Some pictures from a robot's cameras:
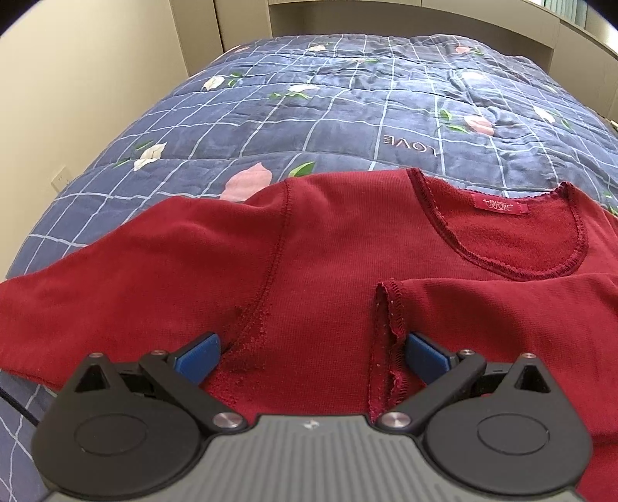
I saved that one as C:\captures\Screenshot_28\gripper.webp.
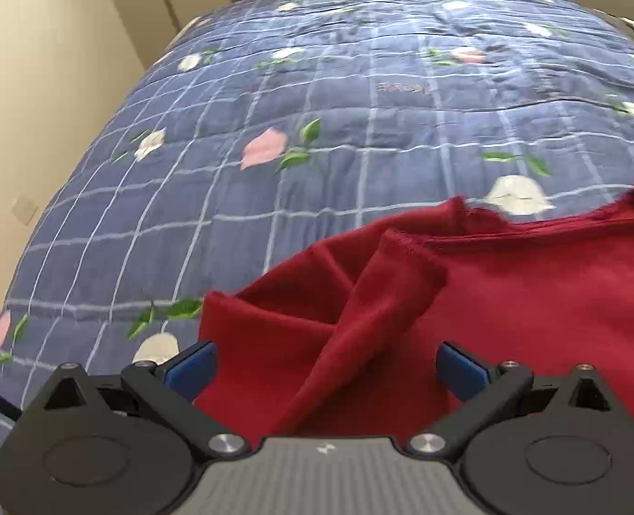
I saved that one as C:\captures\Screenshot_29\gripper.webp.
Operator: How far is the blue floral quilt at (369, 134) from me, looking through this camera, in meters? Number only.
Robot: 0.290
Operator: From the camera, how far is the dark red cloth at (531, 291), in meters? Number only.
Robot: 0.171
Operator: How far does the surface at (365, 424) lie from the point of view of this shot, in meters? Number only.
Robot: 0.147
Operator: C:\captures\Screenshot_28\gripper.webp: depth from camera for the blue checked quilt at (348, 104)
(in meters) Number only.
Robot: 0.321
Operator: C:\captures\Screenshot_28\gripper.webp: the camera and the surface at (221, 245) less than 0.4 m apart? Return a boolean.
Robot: true
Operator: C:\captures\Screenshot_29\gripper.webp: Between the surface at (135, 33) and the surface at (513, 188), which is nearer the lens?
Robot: surface at (513, 188)
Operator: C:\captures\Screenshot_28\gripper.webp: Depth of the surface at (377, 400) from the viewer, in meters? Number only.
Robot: 0.124
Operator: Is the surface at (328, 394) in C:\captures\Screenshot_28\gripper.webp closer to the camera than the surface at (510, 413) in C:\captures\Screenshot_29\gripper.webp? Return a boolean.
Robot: false
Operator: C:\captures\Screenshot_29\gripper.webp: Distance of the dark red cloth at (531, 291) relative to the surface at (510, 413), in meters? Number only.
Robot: 0.123
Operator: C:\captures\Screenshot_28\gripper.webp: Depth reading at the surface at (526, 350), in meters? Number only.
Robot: 0.120
